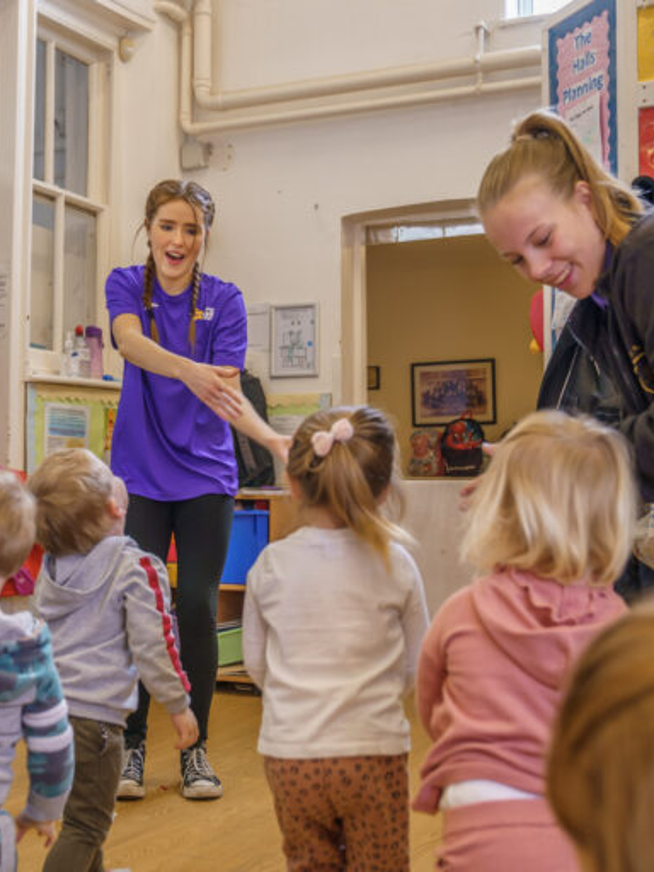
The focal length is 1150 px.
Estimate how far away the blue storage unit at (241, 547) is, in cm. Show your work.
Edges: (254, 509), (239, 586)
True size ≈ 31.4 cm
Size in the image = √((254 - 239)² + (586 - 509)²) = 78 px
Depth = focal length × true size / size in the image = 1150 × 31.4 / 78 = 462.9 cm
